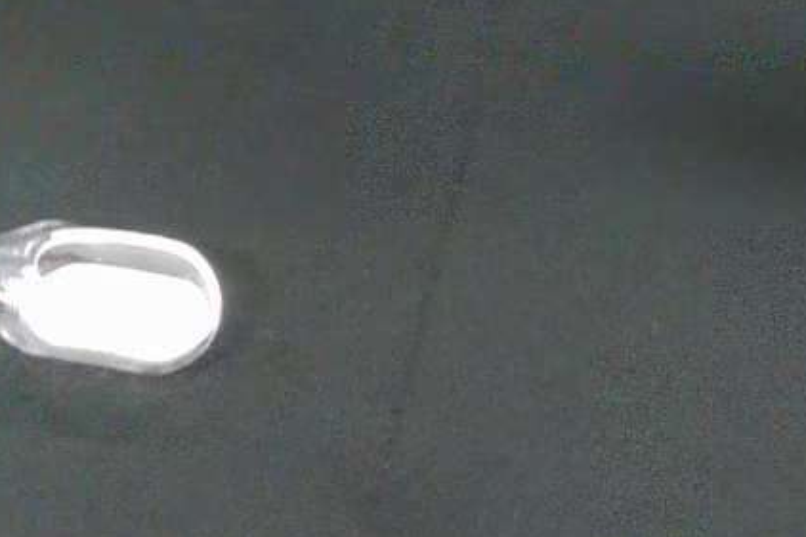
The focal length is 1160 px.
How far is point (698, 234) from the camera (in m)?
0.345
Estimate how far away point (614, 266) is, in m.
0.338
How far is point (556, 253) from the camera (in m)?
0.339
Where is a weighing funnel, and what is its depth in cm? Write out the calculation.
Pixel: (96, 297)
Opposite edges: (27, 355), (50, 221)
Apparent size = √((50 - 27)² + (355 - 221)²) = 136 px
Actual size ≈ 3.7 cm
Distance from the camera = focal length × actual size / apparent size = 1160 × 3.7 / 136 = 31.6 cm
